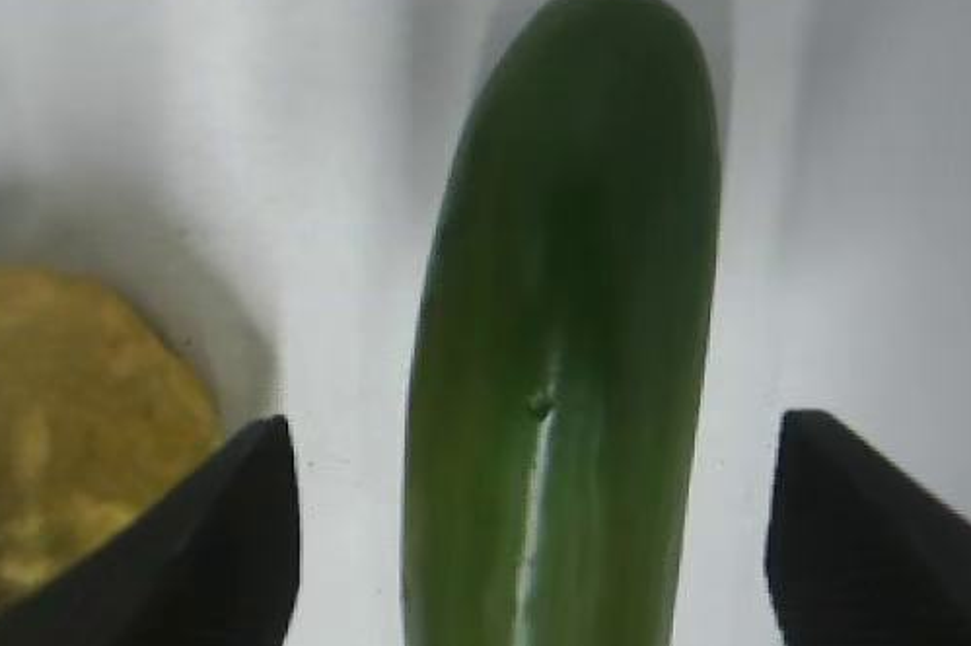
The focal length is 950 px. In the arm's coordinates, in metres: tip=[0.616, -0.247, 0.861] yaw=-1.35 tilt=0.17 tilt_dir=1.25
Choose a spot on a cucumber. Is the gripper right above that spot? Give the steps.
Cucumber: pixel (569, 357)
Where the gripper would land: (545, 427)
Error right in the picture ≈ 0.003 m
Error up in the picture ≈ 0.010 m
Picture right, in the arm's axes = (cos(yaw), sin(yaw)) = (cos(-1.35), sin(-1.35)) = (0.219, -0.976)
Picture up, in the arm's axes = (-sin(yaw), cos(yaw)) = (0.976, 0.219)
Move = error right × picture right + error up × picture up = 0.003 × (0.219, -0.976) + 0.010 × (0.976, 0.219) = (0.010, -0.001) m
New position = tip + move = (0.616, -0.247) + (0.010, -0.001) = (0.626, -0.248) m
Length of the move = √(0.010² + (-0.001)²) = 0.010 m
Lined up (within 0.02 m)? 0.010 < 0.02, so yes
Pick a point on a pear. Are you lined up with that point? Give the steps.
Pear: pixel (32, 417)
Where the gripper would land: (545, 427)
Error right in the picture ≈ -0.075 m
Error up in the picture ≈ -0.003 m
Picture right, in the arm's axes = (cos(yaw), sin(yaw)) = (cos(-1.35), sin(-1.35)) = (0.219, -0.976)
Picture up, in the arm's axes = (-sin(yaw), cos(yaw)) = (0.976, 0.219)
Move = error right × picture right + error up × picture up = -0.075 × (0.219, -0.976) + (-0.003) × (0.976, 0.219) = (-0.019, 0.073) m
New position = tip + move = (0.616, -0.247) + (-0.019, 0.073) = (0.597, -0.174) m
Length of the move = √((-0.019)² + 0.073²) = 0.075 m
Lined up (within 0.02 m)? 0.075 ≥ 0.02, so no
